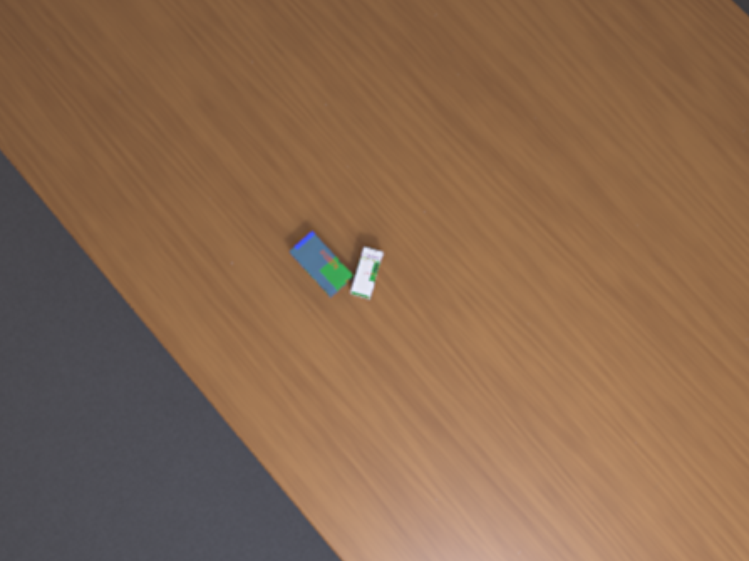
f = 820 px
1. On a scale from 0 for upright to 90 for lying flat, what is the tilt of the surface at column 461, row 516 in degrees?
about 90 degrees
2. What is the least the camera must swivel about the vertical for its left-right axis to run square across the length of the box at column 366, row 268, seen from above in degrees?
about 17 degrees
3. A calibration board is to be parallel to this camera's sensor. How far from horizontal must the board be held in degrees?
about 11 degrees
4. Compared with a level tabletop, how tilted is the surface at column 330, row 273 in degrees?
about 0 degrees
